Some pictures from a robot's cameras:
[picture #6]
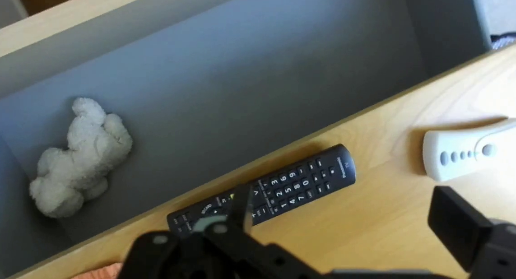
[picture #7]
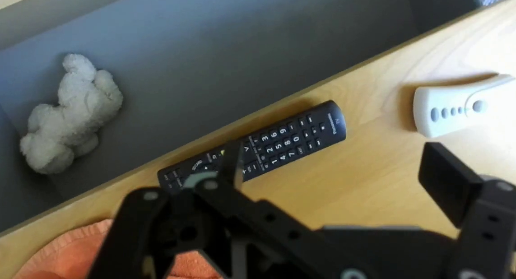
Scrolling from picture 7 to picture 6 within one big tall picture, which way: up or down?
up
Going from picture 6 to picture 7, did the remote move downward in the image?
no
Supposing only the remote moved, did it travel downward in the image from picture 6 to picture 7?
no
